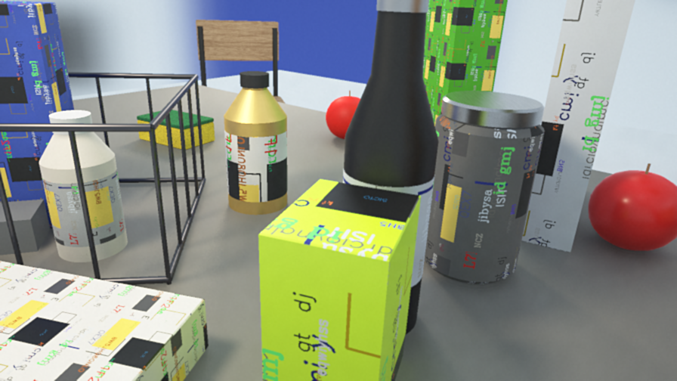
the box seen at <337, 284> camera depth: 22 cm.
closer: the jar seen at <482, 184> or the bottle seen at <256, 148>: The jar.
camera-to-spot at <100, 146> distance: 40 cm.
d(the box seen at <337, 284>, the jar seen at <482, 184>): 19 cm.
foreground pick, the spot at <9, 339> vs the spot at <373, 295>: The spot at <373, 295>.
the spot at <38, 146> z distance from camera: 43 cm.
